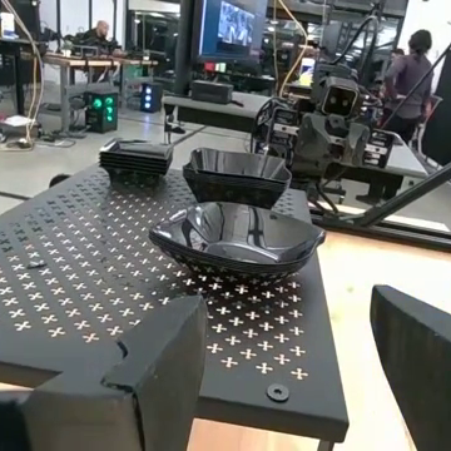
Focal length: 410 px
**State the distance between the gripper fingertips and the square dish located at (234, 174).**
239 millimetres

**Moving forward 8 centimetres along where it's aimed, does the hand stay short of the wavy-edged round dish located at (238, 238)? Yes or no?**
yes

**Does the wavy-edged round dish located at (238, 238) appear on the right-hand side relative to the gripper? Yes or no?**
no

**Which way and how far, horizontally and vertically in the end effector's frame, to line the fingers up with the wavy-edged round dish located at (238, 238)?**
17 millimetres left, 42 millimetres down

